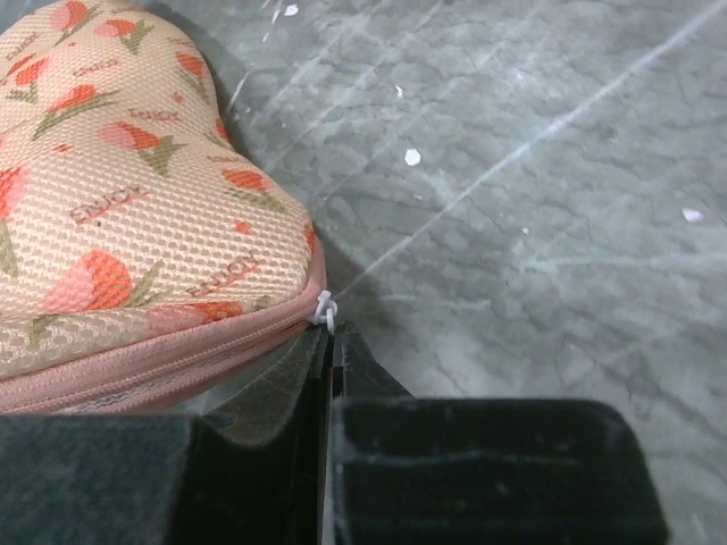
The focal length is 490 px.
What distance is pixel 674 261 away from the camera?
0.481ft

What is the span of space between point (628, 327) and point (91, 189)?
0.562ft

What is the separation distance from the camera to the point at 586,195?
0.16m

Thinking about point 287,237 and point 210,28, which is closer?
point 287,237

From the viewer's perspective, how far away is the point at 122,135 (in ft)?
0.57

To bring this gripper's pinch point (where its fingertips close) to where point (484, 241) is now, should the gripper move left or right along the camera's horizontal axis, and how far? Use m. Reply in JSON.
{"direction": "right", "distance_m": 0.052}

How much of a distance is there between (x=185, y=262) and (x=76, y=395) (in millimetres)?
45

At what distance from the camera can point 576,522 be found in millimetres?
29

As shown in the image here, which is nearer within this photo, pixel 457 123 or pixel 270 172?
pixel 457 123

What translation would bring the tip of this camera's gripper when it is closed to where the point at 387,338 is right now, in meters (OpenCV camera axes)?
(0.018, 0.008, 0.047)

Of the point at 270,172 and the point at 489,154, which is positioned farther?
the point at 270,172

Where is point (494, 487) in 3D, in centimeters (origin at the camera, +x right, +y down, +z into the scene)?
(0.8, 1.3, 3.0)

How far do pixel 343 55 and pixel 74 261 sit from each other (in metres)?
0.15

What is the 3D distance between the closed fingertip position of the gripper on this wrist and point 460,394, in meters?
0.06

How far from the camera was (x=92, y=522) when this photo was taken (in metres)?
0.03

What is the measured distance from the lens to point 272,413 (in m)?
0.08

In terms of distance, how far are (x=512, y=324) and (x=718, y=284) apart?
60 mm

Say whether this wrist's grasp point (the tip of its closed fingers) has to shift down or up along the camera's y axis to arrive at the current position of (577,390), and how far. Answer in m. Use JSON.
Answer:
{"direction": "down", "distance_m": 0.019}

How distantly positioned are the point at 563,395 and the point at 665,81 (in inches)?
4.07

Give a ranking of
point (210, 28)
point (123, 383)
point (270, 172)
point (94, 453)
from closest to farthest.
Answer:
point (94, 453), point (123, 383), point (270, 172), point (210, 28)

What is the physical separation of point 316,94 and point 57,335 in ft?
0.52

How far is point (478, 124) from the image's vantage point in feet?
0.61

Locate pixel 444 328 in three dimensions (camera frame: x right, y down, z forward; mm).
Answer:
(30, 21, 183)

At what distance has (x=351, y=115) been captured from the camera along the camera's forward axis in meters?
0.22

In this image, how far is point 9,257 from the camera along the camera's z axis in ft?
0.46

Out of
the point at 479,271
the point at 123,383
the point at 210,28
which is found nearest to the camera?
the point at 123,383

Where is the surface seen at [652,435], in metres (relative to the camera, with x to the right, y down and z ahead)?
(0.085, 0.048, 0.145)
